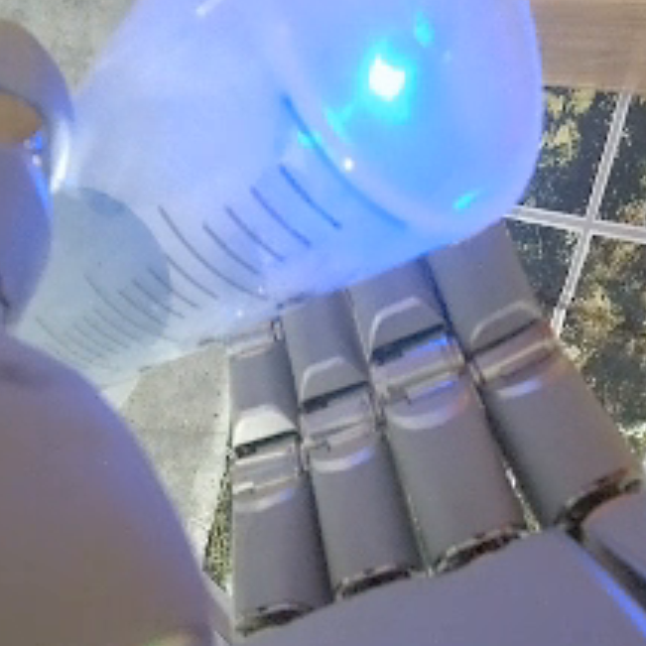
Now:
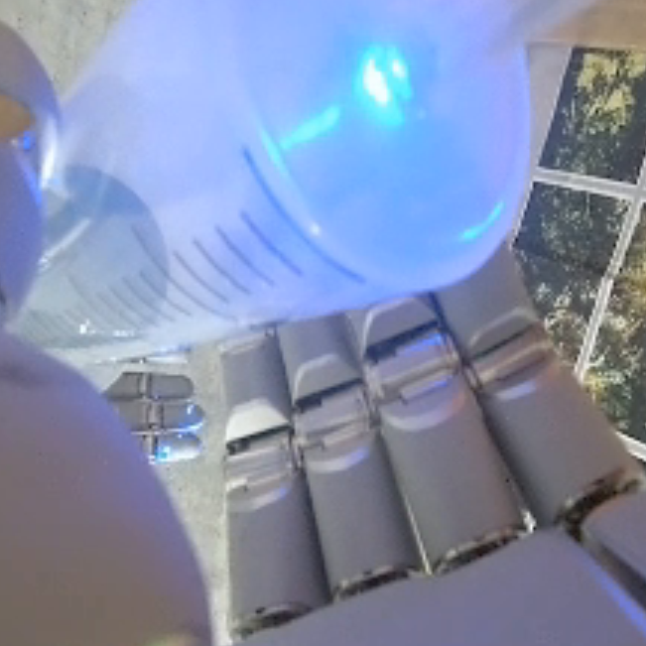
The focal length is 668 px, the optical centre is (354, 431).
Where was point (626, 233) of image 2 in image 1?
[577, 264]
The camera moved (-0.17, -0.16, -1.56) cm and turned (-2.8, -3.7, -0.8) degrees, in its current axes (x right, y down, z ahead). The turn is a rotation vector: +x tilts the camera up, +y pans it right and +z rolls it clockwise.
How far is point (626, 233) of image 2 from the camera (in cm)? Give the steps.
Same point in image 1: (577, 264)
Lens distortion: small, but non-square pixels can throw off triangulation
Estimated depth: about 60.7 cm
